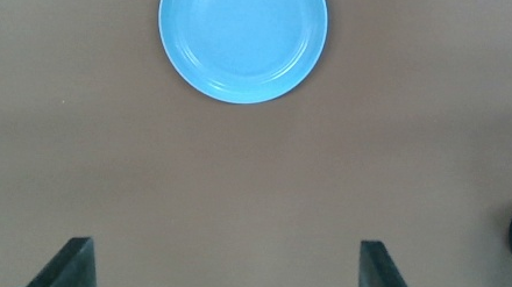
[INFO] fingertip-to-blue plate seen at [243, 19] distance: 16 in
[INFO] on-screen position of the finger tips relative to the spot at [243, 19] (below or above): below
